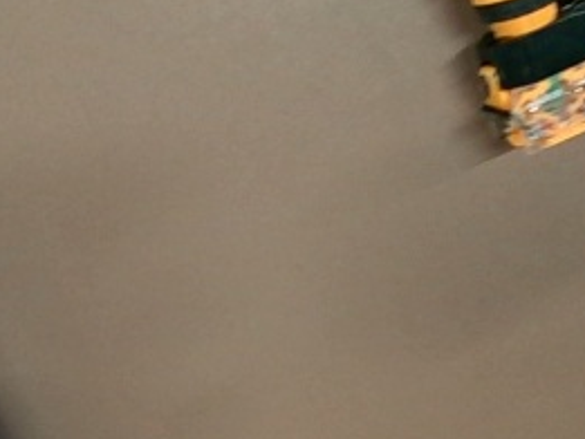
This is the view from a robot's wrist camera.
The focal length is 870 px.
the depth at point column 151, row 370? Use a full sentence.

Point column 151, row 370 appears at a camera distance of 32.8 centimeters.

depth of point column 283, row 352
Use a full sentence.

The camera is separated from point column 283, row 352 by 33.7 centimeters.

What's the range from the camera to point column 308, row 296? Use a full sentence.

From the lens, point column 308, row 296 is about 33.5 centimeters away.

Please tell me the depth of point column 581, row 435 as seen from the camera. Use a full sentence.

Point column 581, row 435 has a depth from the camera of 37.1 centimeters.

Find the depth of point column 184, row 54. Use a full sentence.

The z-distance from the camera to point column 184, row 54 is 31.0 centimeters.

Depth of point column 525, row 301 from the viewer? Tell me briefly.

The depth of point column 525, row 301 is 35.4 centimeters.

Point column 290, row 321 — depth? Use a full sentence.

The photo places point column 290, row 321 at a depth of 33.6 centimeters.

